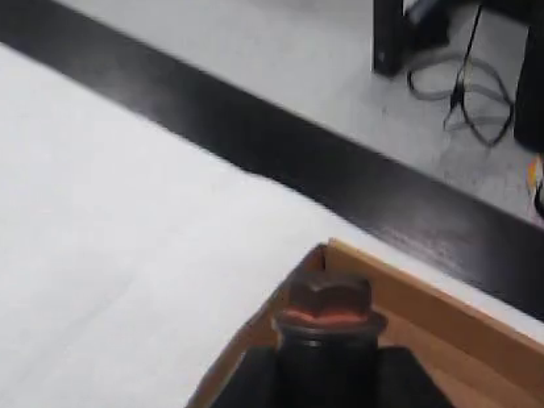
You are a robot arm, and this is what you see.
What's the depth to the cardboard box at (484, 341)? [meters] 0.341 m
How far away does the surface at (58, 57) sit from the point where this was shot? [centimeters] 57.0 cm
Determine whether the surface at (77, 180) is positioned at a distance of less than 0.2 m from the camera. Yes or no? No
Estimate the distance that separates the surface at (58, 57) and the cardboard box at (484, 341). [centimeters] 42.3 cm
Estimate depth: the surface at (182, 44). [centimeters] 167.2 cm
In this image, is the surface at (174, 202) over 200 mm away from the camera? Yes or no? Yes
